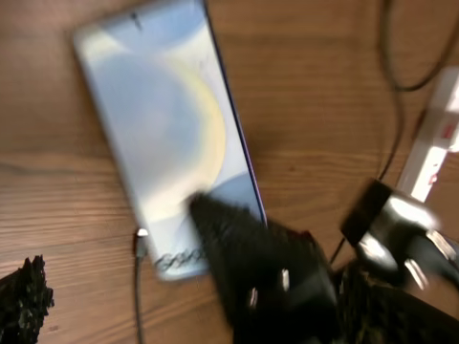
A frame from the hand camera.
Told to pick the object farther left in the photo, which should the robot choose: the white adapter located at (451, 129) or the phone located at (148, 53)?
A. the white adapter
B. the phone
B

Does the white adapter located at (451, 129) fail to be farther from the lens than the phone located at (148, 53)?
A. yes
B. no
B

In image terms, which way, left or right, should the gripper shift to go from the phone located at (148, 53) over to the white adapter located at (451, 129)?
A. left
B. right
B

